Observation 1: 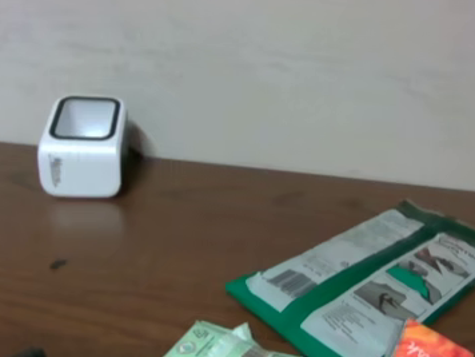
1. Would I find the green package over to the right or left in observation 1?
right
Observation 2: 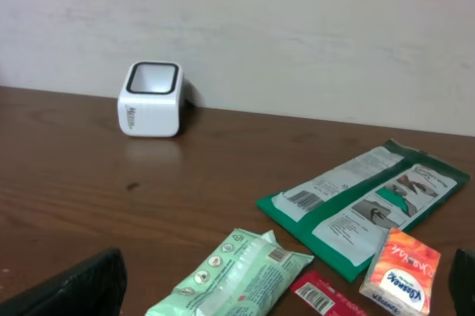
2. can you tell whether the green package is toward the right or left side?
right
